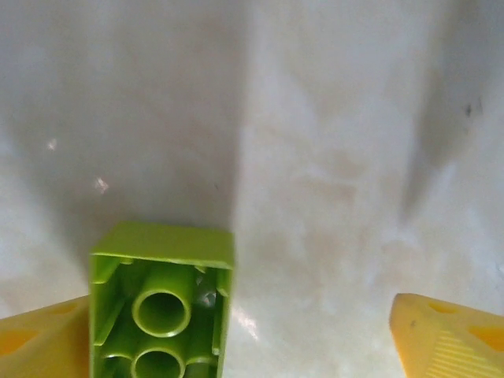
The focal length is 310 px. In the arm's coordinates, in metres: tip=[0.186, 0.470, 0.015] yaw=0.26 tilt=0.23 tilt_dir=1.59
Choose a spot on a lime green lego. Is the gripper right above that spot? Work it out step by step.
Lime green lego: pixel (161, 277)
Where the gripper would land: (253, 300)
Error right in the picture ≈ -0.022 m
Error up in the picture ≈ 0.020 m
Picture right, in the arm's axes = (cos(yaw), sin(yaw)) = (cos(0.26), sin(0.26)) = (0.966, 0.257)
Picture up, in the arm's axes = (-sin(yaw), cos(yaw)) = (-0.257, 0.966)
Move = error right × picture right + error up × picture up = -0.022 × (0.966, 0.257) + 0.020 × (-0.257, 0.966) = (-0.026, 0.014) m
Goal = tip + move = (0.186, 0.470) + (-0.026, 0.014) = (0.160, 0.484) m
Distance to move = √((-0.026)² + 0.014²) = 0.030 m
Lined up (within 0.02 m)? 0.030 ≥ 0.02, so no
